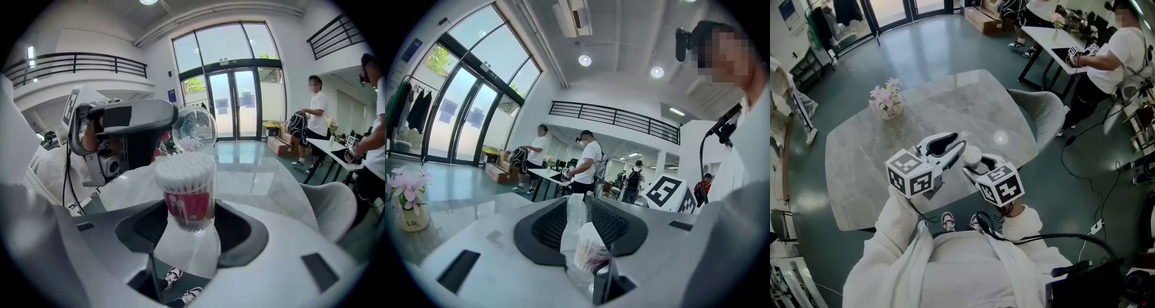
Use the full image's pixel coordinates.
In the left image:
The spot at <264, 90> sits 6.3 feet from the camera.
The picture puts the spot at <255, 199> at a depth of 0.9 feet.
Relative to the camera, the spot at <193, 94> sits at a depth of 9.1 feet.
The spot at <243, 154> lies at roughly 6.7 feet from the camera.
